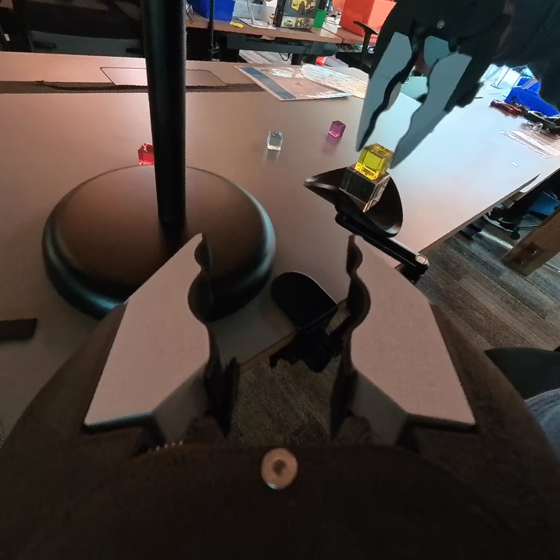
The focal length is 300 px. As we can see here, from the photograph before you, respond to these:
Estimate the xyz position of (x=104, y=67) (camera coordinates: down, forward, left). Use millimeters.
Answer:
(-448, 604, 369)

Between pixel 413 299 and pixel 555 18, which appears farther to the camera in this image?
pixel 555 18

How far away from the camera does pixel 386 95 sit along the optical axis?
272 millimetres

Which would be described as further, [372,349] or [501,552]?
[372,349]

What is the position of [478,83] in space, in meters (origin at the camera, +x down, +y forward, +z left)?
(-0.180, 0.260, -0.181)

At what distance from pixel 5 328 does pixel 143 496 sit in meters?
0.28

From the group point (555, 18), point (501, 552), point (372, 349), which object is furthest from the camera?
point (555, 18)

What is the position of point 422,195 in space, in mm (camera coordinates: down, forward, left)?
(-168, 568, -278)

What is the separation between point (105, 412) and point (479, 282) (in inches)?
84.31

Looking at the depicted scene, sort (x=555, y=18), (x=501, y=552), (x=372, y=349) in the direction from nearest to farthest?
(x=501, y=552)
(x=372, y=349)
(x=555, y=18)

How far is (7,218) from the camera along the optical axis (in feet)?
1.03

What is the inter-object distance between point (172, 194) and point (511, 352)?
0.85 metres

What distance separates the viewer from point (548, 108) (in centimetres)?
163.6

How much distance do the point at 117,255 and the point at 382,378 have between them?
28.0 cm

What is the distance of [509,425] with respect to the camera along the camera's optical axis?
0.06 metres

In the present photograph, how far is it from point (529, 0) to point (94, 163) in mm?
506

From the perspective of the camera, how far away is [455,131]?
0.90 metres

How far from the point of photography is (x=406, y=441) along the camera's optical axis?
65 mm

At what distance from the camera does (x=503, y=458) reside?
56 millimetres

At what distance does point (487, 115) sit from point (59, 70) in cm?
167.8

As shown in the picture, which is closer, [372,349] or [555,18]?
[372,349]

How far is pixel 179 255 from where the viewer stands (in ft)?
0.37

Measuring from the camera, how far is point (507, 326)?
160.8 cm
